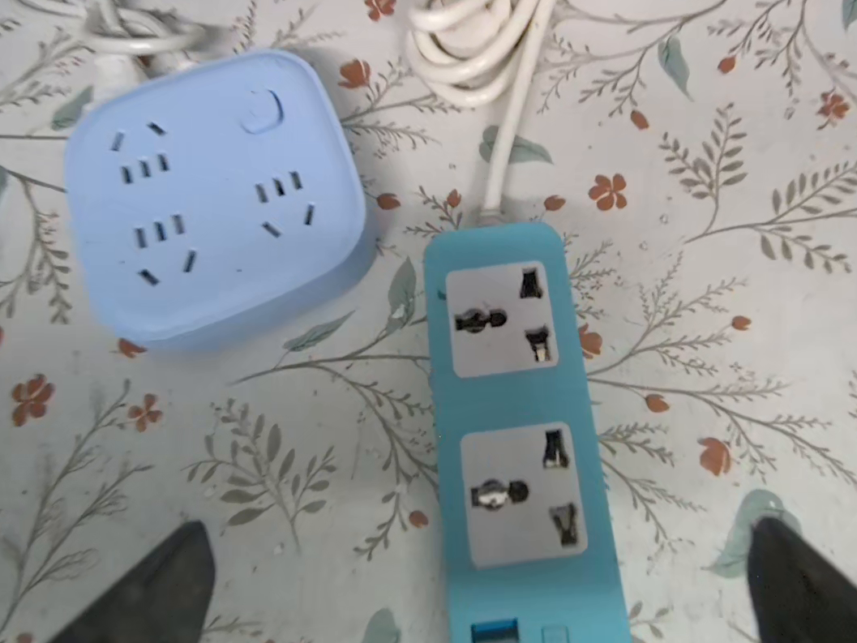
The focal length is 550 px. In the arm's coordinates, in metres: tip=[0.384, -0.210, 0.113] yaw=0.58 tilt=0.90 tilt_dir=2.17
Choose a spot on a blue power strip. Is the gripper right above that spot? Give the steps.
Blue power strip: at (535, 593)
Going straight down, the gripper lands at: (480, 538)
Gap right in the image: about 0.015 m
Gap up in the image: about -0.013 m
Image right, in the arm's axes = (cos(yaw), sin(yaw)) = (cos(0.58), sin(0.58)) = (0.836, 0.548)
Image up, in the arm's axes = (-sin(yaw), cos(yaw)) = (-0.548, 0.836)
Move = gap right * image right + gap up * image up = 0.015 * (0.836, 0.548) + (-0.013) * (-0.548, 0.836) = (0.020, -0.003) m
Goal = tip + move = (0.384, -0.210) + (0.020, -0.003) = (0.404, -0.213) m
Length of the move = sqrt(0.020^2 + (-0.003)^2) = 0.02022 m
Lined up (within 0.02 m)? 0.02022 >= 0.02, so no
